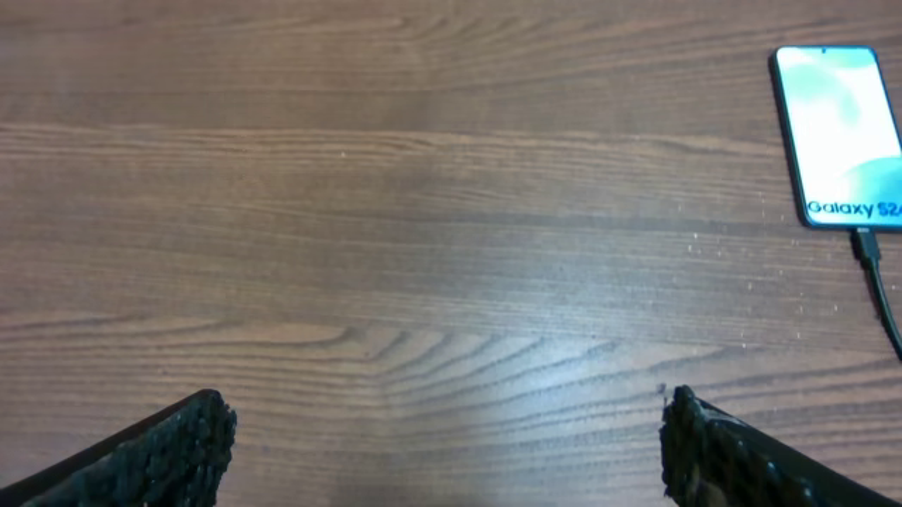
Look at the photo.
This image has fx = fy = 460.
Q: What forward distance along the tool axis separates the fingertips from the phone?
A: 28.5 centimetres.
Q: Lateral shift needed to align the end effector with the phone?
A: 29.4 centimetres right.
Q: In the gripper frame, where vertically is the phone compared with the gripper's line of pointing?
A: 1.1 centimetres up.
